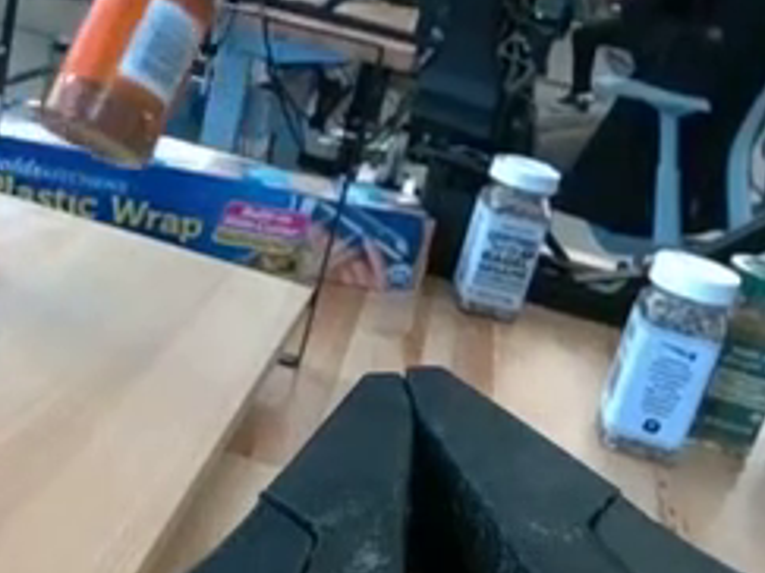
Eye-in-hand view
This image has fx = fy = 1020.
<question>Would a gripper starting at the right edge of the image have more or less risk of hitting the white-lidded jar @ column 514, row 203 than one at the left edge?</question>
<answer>more</answer>
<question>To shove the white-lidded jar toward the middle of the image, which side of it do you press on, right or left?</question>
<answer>right</answer>
